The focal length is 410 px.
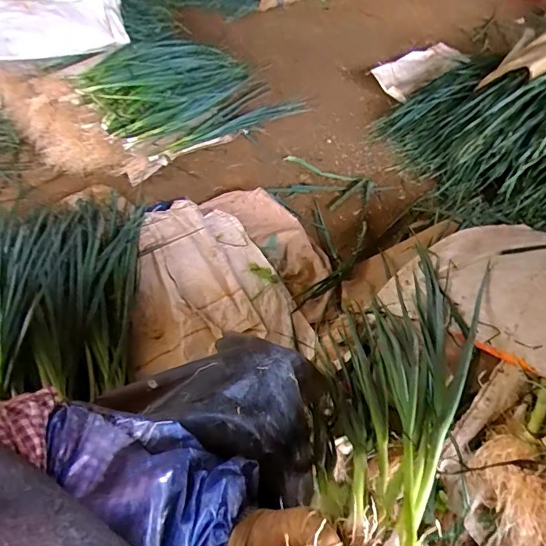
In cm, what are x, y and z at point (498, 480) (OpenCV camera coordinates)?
(26.9, 24.7, 47.3)

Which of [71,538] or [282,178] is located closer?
[71,538]

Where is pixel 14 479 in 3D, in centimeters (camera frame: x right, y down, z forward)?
(-14.4, 11.5, 22.8)

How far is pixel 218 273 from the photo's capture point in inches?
40.85

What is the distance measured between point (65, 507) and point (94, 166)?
1272mm

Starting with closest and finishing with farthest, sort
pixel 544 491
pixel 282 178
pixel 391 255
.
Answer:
pixel 544 491, pixel 391 255, pixel 282 178

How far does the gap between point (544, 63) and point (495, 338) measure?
40.26 inches

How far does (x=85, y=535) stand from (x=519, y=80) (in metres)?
1.49

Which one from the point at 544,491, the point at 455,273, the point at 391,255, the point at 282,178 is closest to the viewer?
the point at 544,491

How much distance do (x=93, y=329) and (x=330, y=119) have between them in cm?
113.4

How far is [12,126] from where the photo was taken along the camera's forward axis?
4.678 feet

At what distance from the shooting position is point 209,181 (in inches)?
52.39

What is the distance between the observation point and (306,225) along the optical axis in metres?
1.18

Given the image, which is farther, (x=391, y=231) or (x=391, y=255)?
(x=391, y=231)

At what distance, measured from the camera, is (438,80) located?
1.47m

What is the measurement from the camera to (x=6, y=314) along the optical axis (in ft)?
2.52

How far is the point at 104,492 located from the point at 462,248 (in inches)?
31.62

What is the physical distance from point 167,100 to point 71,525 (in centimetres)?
151.5

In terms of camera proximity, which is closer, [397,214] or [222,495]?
[222,495]

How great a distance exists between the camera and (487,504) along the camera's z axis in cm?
48.7

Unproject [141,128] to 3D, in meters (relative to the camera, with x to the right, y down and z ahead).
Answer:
(-0.447, -0.490, 1.430)

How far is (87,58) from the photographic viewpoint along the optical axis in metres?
1.52

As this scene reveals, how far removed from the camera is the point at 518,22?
2.10 metres
